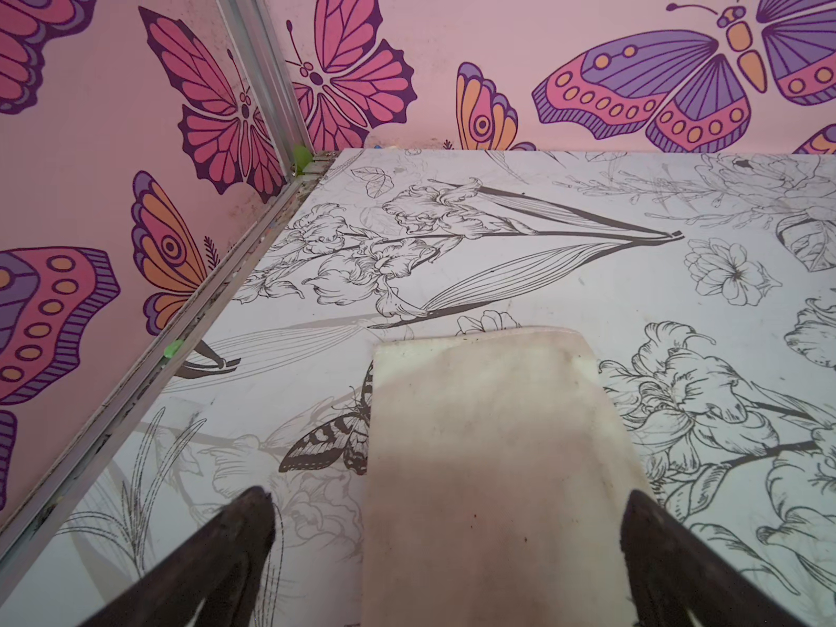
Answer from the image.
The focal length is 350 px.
Determine whether the gripper is lined up with the matt off-white cloth located at (483,464) to a tolerance of 30 mm. True or false? False
After a 100 mm push forward along its pointing axis, is the end effector still shy of the matt off-white cloth located at (483,464)? True or false? False
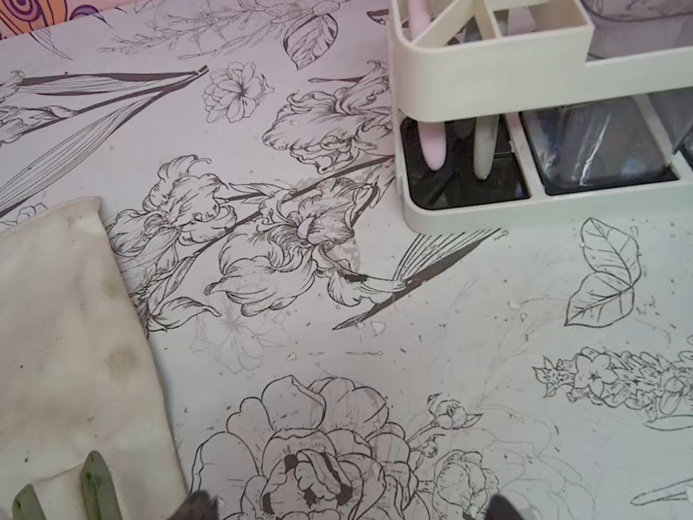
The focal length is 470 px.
After a 190 mm push forward along its pointing axis, is the end effector still shy of the white oblong plastic toothbrush holder located at (678,55)? True or false? False
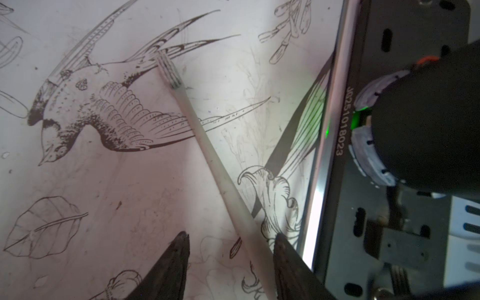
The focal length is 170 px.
After a 20 mm push forward along its pointing axis, is the end effector still shy of the white translucent toothbrush located at (205,145)? True or false? True
